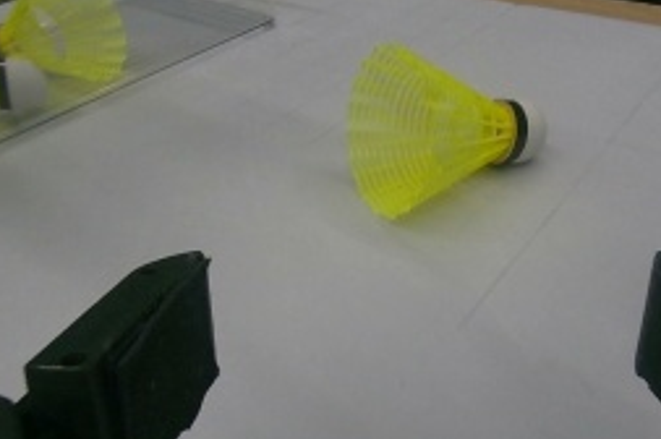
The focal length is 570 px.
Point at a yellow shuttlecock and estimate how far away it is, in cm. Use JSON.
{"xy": [61, 30], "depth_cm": 28.7}
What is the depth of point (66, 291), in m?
0.206
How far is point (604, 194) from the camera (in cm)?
23.1
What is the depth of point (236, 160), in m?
0.264
